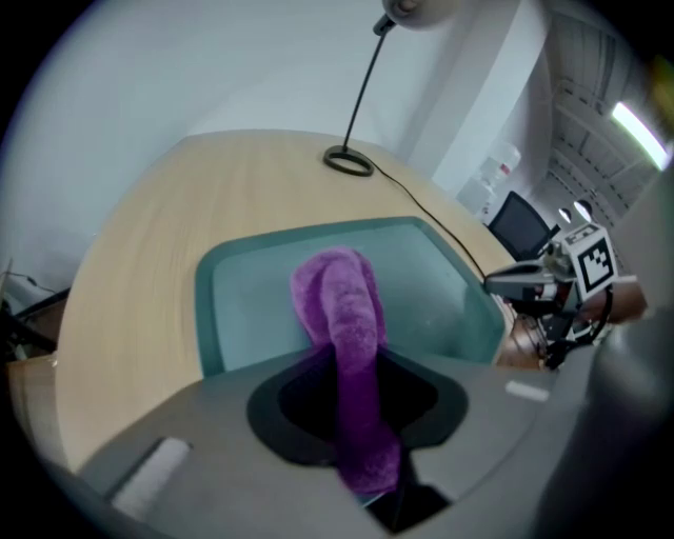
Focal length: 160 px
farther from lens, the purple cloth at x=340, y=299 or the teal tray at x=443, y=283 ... teal tray
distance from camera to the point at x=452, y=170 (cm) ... 81
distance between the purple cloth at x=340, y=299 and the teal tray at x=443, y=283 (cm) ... 19
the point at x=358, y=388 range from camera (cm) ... 8
